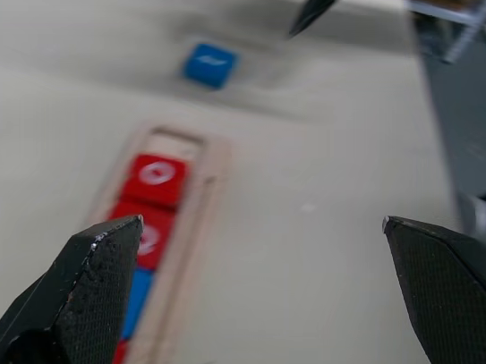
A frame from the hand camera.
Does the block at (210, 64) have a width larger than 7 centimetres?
no
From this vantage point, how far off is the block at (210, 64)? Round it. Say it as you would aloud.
twenty-four centimetres
